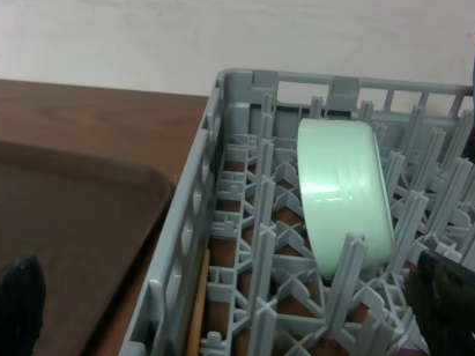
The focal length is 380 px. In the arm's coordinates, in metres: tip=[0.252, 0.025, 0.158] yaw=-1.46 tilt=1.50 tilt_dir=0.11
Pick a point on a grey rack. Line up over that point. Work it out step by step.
Grey rack: at (238, 185)
Where the gripper would land: below the picture
Gap right in the picture ≈ 0.018 m
Gap up in the picture ≈ 0.256 m
Picture right, in the arm's axes = (cos(yaw), sin(yaw)) = (cos(-1.46), sin(-1.46)) = (0.111, -0.994)
Picture up, in the arm's axes = (-sin(yaw), cos(yaw)) = (0.994, 0.111)
Move = gap right * picture right + gap up * picture up = 0.018 * (0.111, -0.994) + 0.256 * (0.994, 0.111) = (0.256, 0.011) m
Target = tip + move = (0.252, 0.025) + (0.256, 0.011) = (0.508, 0.036) m
Length of the move = sqrt(0.256^2 + 0.011^2) = 0.256 m
Lined up before moving (within 0.02 m)? 0.256 >= 0.02, so no
